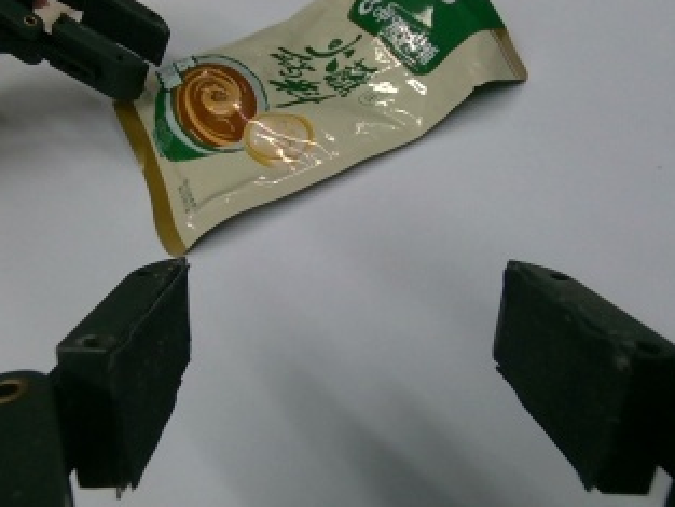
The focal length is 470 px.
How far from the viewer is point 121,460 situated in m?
0.064

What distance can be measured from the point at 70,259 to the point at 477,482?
0.175 meters

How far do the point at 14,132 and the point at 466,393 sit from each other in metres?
0.277

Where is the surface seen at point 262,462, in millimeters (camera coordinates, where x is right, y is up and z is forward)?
(-22, -61, 135)

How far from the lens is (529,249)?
16.1cm

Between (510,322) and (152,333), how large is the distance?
6.7 cm

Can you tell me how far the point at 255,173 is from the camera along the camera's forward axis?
18.9 centimetres

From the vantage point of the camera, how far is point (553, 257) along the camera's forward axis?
159 mm

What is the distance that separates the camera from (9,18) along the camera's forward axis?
174 millimetres

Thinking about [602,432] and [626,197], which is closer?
[602,432]

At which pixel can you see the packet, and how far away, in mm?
(305, 100), 208 mm

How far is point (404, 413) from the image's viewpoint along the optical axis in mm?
137

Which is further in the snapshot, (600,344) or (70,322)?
(70,322)

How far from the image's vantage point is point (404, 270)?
16.4 cm

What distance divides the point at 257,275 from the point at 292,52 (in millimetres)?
121

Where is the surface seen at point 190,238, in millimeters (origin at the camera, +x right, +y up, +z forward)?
(-59, 6, 183)

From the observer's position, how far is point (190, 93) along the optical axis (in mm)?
211

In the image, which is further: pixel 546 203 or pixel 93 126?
pixel 93 126
